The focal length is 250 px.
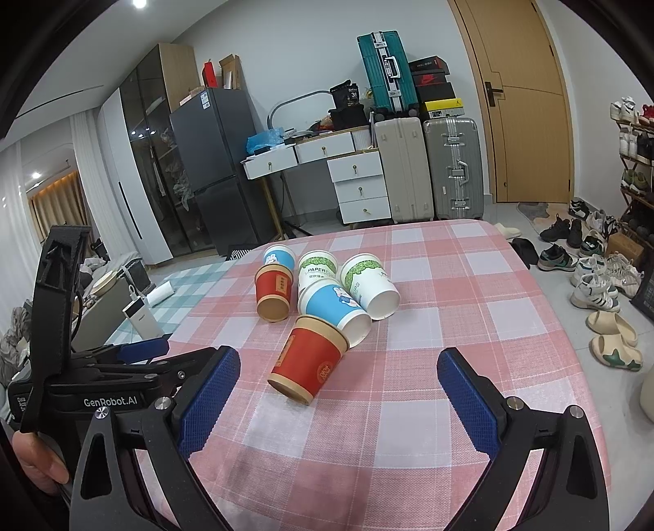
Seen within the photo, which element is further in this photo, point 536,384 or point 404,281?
point 404,281

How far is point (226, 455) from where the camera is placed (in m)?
0.215

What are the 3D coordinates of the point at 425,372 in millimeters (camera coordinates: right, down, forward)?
(101, 102, 262)

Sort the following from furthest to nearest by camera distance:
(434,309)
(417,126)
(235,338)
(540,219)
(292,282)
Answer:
(540,219)
(417,126)
(292,282)
(235,338)
(434,309)

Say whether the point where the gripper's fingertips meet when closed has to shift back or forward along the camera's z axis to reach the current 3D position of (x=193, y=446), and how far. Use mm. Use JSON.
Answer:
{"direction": "back", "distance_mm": 68}

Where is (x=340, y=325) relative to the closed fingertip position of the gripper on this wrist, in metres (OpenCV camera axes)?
(0.002, 0.014, 0.166)

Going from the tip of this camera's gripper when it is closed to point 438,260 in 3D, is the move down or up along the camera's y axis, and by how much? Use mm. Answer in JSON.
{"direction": "up", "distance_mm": 79}

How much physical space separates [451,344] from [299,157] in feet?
5.279

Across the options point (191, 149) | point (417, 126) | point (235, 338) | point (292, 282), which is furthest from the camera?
point (191, 149)

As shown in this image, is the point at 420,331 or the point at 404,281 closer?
the point at 420,331

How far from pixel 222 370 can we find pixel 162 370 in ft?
0.167

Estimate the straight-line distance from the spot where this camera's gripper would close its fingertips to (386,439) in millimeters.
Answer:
147

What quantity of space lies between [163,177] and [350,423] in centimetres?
273.5

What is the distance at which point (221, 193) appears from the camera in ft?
5.850

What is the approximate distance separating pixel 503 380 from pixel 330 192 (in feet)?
6.934

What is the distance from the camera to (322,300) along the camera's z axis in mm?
324

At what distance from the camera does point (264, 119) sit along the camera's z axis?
6.013 ft

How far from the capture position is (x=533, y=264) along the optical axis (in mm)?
1023

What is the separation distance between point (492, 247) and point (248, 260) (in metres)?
0.612

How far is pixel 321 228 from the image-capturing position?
2.085 m

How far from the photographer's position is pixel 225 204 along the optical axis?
1835mm

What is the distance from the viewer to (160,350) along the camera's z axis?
199 mm

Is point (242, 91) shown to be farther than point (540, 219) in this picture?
Yes

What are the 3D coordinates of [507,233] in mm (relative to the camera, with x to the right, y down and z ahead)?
(1090, -315, 1326)

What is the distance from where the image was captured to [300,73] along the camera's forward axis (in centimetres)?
153.0

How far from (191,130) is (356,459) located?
2.257 metres

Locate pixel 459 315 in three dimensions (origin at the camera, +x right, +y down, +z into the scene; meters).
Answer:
(0.170, 0.046, 0.320)
